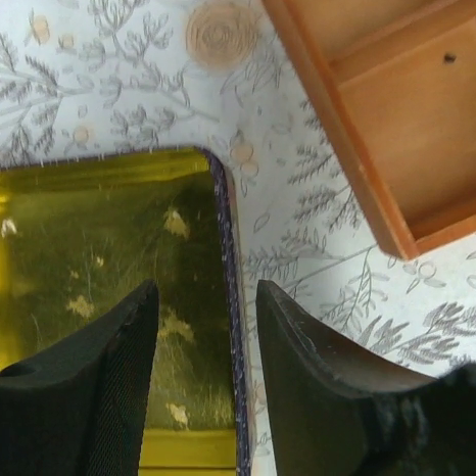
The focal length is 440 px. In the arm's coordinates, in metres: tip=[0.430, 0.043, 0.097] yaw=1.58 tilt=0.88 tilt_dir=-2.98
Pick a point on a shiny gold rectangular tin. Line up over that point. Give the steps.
Shiny gold rectangular tin: pixel (27, 245)
Going straight down, the gripper lands at: (230, 274)
Error right in the picture ≈ -0.126 m
Error up in the picture ≈ 0.012 m
Picture right, in the arm's axes = (cos(yaw), sin(yaw)) = (cos(1.58), sin(1.58)) = (-0.009, 1.000)
Picture up, in the arm's axes = (-sin(yaw), cos(yaw)) = (-1.000, -0.009)
Move = error right × picture right + error up × picture up = -0.126 × (-0.009, 1.000) + 0.012 × (-1.000, -0.009) = (-0.011, -0.126) m
New position = tip + move = (0.430, 0.043) + (-0.011, -0.126) = (0.419, -0.083) m
Length of the move = √((-0.011)² + (-0.126)²) = 0.126 m
Lined up already (within 0.02 m)? 0.126 ≥ 0.02, so no
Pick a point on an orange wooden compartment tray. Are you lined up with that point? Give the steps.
Orange wooden compartment tray: pixel (472, 80)
Going straight down, the gripper lands at: (230, 274)
Error right in the picture ≈ 0.115 m
Error up in the picture ≈ 0.093 m
Picture right, in the arm's axes = (cos(yaw), sin(yaw)) = (cos(1.58), sin(1.58)) = (-0.009, 1.000)
Picture up, in the arm's axes = (-sin(yaw), cos(yaw)) = (-1.000, -0.009)
Move = error right × picture right + error up × picture up = 0.115 × (-0.009, 1.000) + 0.093 × (-1.000, -0.009) = (-0.094, 0.114) m
New position = tip + move = (0.430, 0.043) + (-0.094, 0.114) = (0.336, 0.157) m
Length of the move = √((-0.094)² + 0.114²) = 0.148 m
Lined up (within 0.02 m)? 0.148 ≥ 0.02, so no
